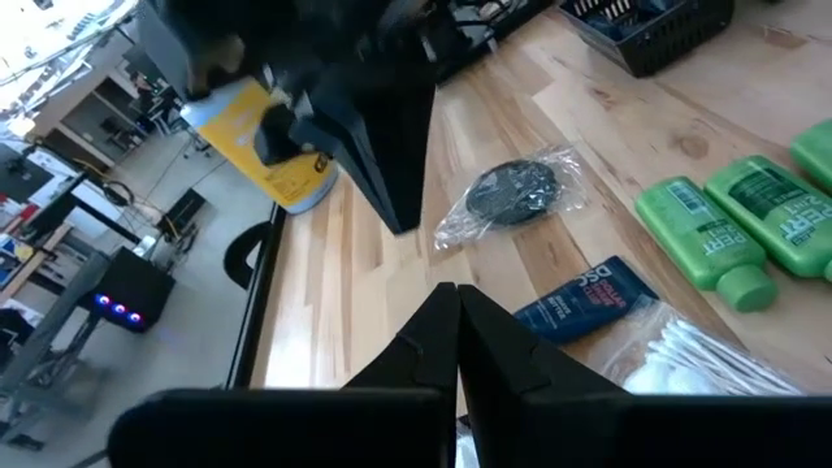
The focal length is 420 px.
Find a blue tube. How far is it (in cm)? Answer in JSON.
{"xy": [581, 298], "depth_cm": 27.4}
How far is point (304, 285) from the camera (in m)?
0.52
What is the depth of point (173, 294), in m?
3.42
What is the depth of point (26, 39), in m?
4.21
